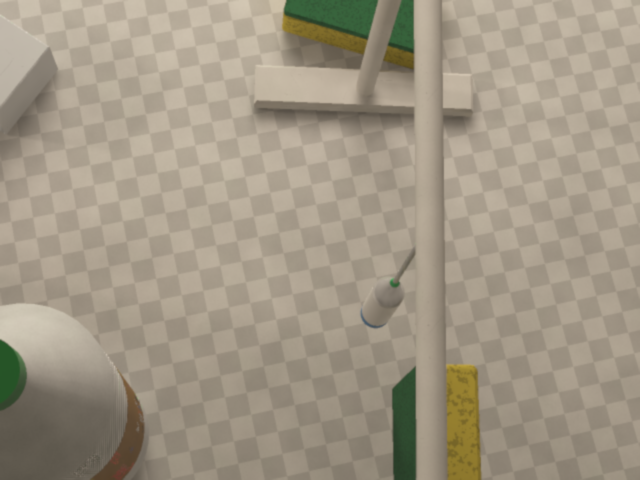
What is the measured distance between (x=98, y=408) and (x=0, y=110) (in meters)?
0.318

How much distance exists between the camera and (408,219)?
0.816 metres

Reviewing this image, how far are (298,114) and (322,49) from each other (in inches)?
2.16

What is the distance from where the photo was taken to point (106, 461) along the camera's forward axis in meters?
0.600

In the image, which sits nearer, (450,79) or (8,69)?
(8,69)

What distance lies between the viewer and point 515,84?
84.8 cm

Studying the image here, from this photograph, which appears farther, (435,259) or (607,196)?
(607,196)

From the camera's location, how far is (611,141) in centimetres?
84.2

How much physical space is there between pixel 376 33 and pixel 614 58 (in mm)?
231

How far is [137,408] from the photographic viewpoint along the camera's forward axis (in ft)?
2.248

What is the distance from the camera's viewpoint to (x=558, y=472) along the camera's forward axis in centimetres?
77.8

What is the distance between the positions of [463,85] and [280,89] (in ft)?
0.440

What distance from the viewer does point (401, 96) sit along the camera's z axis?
2.710ft

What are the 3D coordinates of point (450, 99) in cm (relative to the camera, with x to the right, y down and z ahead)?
(9.5, -10.3, 82.8)

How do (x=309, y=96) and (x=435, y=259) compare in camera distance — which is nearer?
(x=435, y=259)

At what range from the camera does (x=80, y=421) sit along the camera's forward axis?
1.704 ft

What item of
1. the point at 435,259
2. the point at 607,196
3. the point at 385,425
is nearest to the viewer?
the point at 435,259

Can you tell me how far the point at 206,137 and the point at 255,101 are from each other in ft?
0.144

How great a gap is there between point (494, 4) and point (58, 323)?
470 mm

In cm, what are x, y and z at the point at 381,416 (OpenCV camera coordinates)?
(4.2, 12.1, 77.9)

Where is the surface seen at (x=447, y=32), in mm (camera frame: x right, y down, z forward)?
(96, -156, 854)

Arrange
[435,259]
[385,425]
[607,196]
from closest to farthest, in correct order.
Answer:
1. [435,259]
2. [385,425]
3. [607,196]

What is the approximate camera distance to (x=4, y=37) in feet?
2.576
